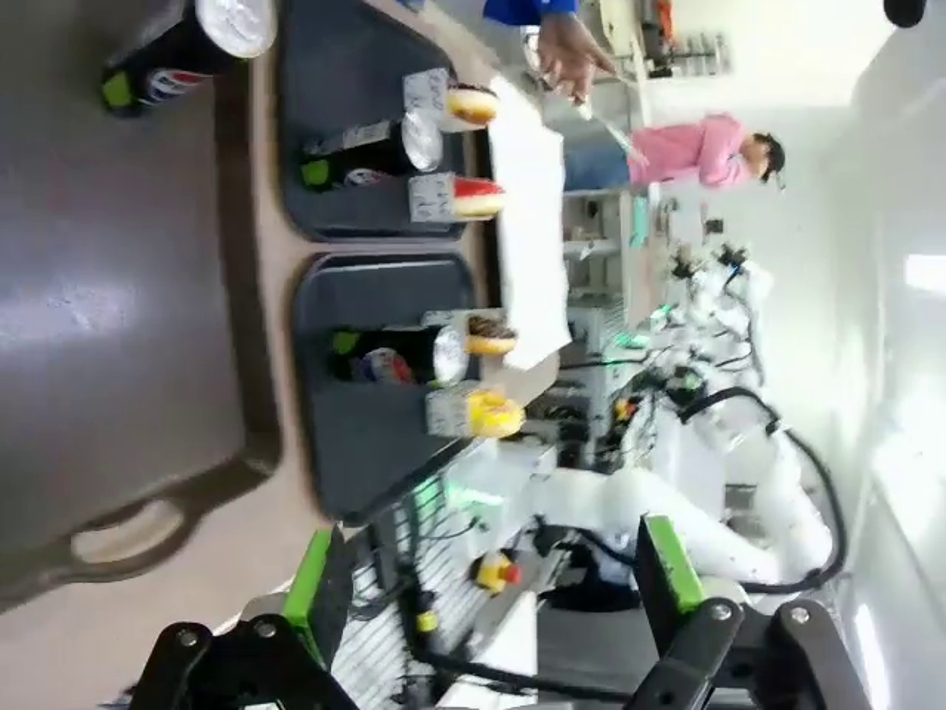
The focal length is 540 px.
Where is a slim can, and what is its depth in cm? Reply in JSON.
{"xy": [402, 355], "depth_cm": 47.4}
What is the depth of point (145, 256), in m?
0.30
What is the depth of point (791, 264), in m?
3.74
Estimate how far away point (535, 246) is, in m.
0.83
